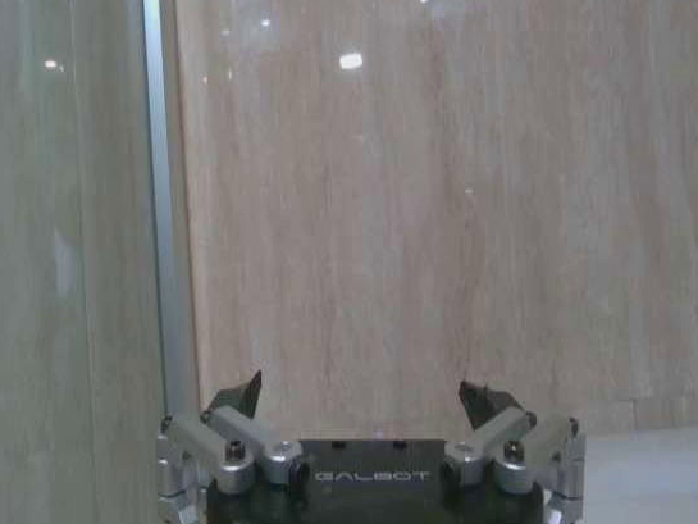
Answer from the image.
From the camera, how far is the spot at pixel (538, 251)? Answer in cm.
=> The depth is 52.5 cm.
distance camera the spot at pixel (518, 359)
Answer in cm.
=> Depth: 51.9 cm.
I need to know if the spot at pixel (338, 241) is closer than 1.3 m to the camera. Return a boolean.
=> true
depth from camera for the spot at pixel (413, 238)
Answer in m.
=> Estimated at 0.542 m.
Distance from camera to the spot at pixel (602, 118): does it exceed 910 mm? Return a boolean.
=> false
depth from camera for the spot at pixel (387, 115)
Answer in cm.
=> Looks like 55.7 cm.
